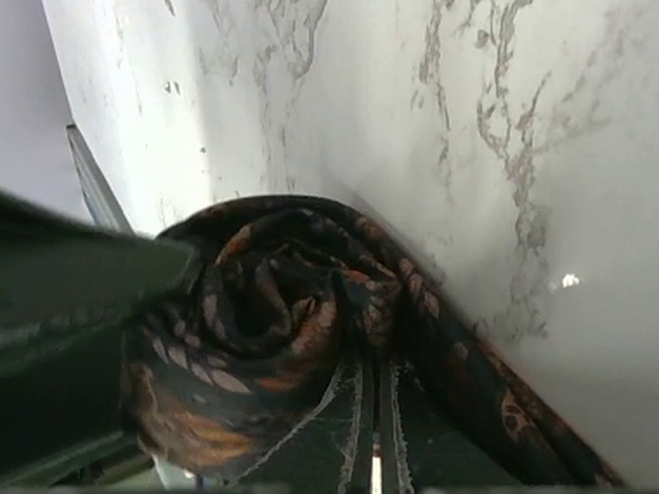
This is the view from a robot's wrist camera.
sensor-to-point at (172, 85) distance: 10.4 in
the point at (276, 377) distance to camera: 5.2 in
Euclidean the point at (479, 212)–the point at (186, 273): 2.6 in
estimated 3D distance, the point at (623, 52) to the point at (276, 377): 3.4 in
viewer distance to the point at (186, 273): 5.8 in
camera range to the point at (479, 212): 4.3 in
